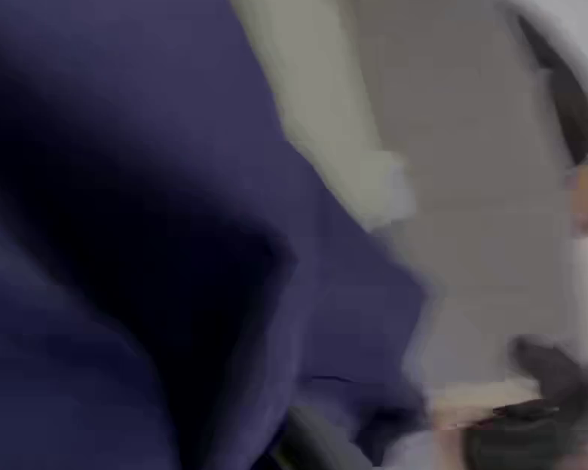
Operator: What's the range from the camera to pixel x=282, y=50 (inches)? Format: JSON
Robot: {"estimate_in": 18.4}
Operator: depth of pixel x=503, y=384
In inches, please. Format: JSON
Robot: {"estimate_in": 27.1}
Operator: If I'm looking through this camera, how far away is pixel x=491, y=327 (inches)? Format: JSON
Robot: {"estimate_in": 28.2}
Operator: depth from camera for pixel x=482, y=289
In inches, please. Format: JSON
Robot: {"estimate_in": 28.9}
